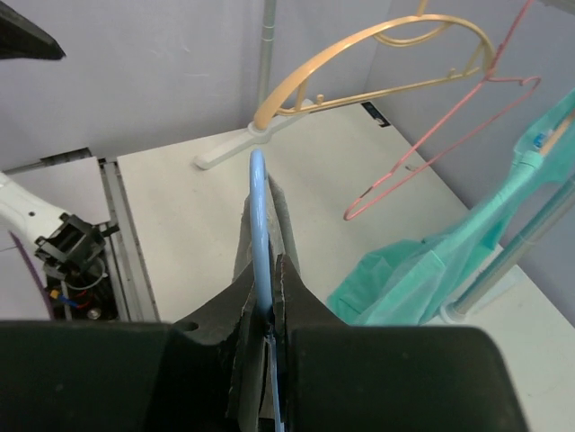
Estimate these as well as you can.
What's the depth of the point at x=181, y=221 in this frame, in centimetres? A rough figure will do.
about 71 cm
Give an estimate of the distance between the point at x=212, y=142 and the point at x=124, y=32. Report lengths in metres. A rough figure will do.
about 0.29 m
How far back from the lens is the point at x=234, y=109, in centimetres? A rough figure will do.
about 88 cm
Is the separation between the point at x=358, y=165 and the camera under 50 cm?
no
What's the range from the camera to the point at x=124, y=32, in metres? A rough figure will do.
about 0.63 m
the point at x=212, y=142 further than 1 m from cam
no
